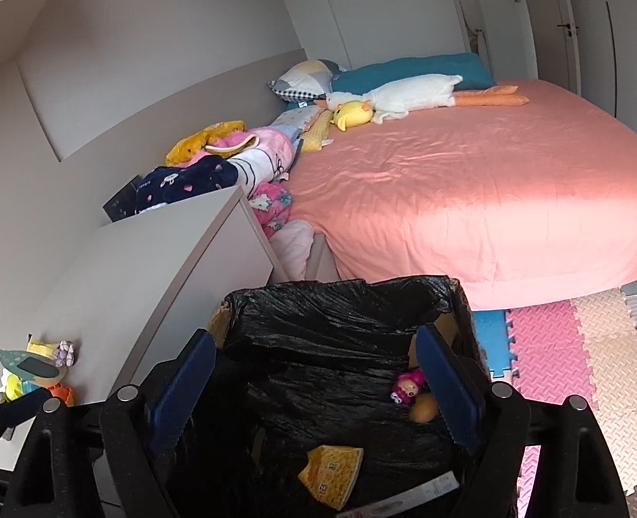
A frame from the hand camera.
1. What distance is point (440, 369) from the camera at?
9.1 centimeters.
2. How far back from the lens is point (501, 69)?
269.4 centimeters.
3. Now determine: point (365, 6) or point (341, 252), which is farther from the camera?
Point (365, 6).
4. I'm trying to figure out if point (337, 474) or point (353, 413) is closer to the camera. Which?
Point (337, 474).
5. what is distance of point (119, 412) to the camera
6.1 centimeters.
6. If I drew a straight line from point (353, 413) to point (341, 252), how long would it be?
53.2 centimeters.
